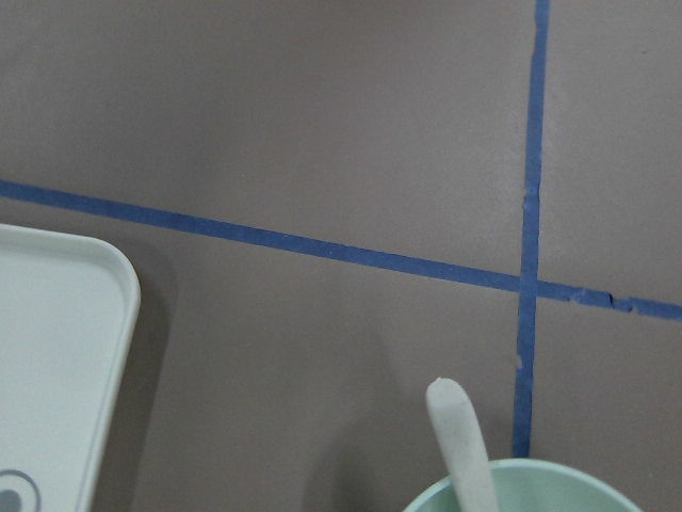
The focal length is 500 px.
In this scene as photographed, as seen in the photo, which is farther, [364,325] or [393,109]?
[393,109]

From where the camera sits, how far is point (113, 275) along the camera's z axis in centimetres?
26.9

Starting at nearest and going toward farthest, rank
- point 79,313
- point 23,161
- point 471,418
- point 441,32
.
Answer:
point 471,418 → point 79,313 → point 23,161 → point 441,32

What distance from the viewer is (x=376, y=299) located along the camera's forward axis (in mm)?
275

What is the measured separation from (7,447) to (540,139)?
34.1 centimetres

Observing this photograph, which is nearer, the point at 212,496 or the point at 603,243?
the point at 212,496

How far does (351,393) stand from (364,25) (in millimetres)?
240

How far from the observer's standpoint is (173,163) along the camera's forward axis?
0.968ft

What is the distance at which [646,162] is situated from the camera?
0.311 metres

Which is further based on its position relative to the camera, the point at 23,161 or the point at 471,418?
the point at 23,161

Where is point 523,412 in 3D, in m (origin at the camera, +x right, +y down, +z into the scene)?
(0.096, 0.080, 0.260)

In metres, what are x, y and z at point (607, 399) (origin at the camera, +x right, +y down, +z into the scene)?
(0.142, 0.075, 0.264)

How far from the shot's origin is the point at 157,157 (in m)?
0.296

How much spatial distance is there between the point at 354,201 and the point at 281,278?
0.208 feet

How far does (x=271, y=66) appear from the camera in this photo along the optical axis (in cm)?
32.0

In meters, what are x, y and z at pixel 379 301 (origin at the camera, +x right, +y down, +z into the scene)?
(0.021, 0.023, 0.275)

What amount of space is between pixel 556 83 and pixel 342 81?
14.2 cm

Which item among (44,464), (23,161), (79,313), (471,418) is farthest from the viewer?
(23,161)

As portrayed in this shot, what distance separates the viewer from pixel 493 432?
0.840 ft

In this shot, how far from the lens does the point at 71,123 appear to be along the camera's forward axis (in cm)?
30.1

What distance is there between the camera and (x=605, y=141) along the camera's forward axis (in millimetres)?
315

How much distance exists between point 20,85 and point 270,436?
10.35 inches

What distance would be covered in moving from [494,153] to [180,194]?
0.192 m
